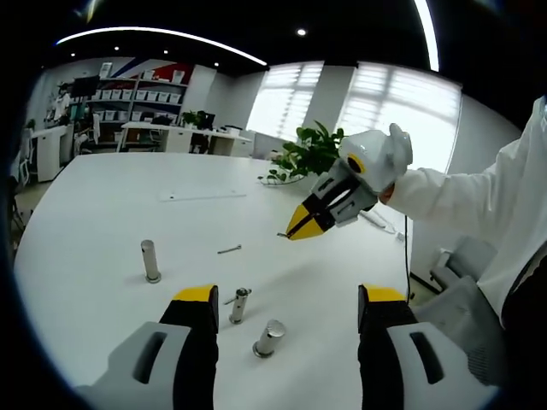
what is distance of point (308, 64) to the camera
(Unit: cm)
273.9 cm
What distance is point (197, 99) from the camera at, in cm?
394.6 cm
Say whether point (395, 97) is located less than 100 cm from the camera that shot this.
no
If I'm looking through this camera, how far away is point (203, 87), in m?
3.916 m
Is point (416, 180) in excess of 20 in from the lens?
no
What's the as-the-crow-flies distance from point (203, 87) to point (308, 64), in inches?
120.5 in
